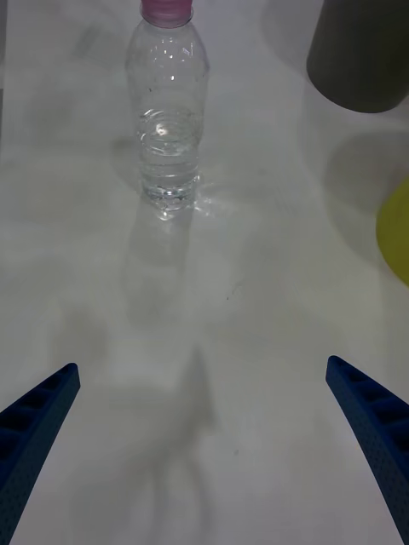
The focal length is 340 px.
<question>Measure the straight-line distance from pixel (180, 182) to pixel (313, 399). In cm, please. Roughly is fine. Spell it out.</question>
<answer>twenty-five centimetres</answer>
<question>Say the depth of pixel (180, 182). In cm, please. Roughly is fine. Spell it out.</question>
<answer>thirty-four centimetres</answer>
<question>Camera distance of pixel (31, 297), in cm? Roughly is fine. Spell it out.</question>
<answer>thirty-three centimetres</answer>
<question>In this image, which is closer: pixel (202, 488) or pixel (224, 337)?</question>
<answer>pixel (202, 488)</answer>
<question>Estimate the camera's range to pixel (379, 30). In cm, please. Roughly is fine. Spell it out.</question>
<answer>thirty-seven centimetres</answer>
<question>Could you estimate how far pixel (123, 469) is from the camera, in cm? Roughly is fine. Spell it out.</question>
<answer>twenty-nine centimetres</answer>
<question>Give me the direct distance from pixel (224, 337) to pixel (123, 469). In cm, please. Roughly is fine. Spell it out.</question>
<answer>fifteen centimetres</answer>
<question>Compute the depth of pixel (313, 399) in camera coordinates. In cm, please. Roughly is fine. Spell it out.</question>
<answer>thirty-two centimetres</answer>
